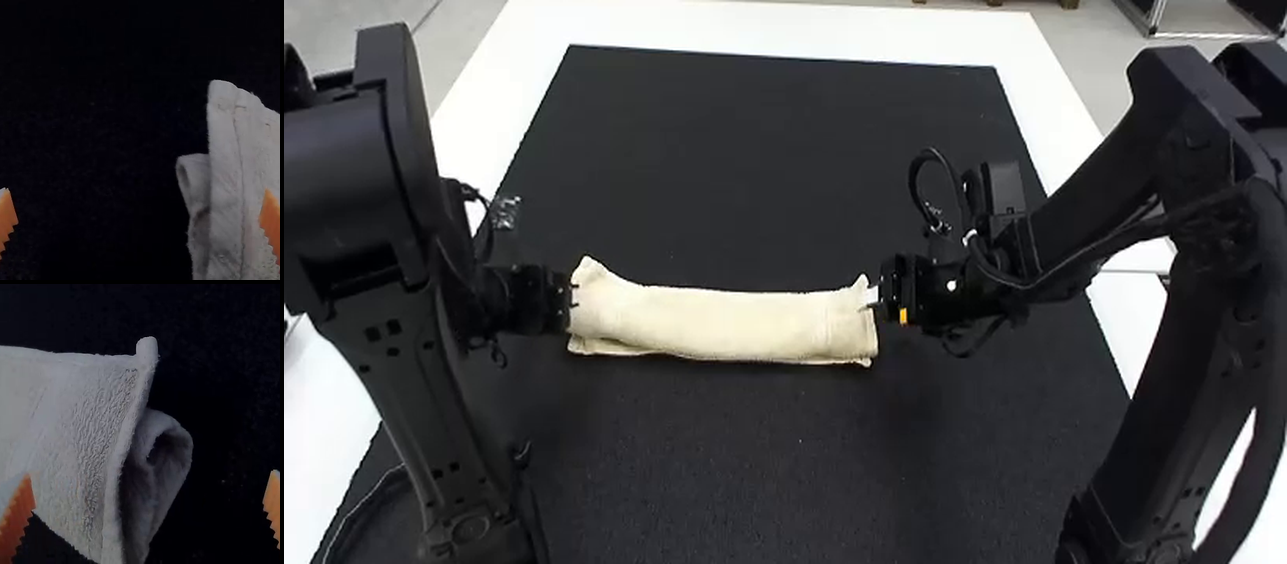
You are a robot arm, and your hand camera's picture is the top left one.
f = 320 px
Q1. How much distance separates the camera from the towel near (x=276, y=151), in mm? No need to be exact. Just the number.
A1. 159

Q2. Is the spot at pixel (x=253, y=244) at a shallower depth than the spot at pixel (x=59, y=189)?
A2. Yes

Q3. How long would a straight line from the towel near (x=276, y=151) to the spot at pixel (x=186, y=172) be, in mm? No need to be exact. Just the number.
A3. 57

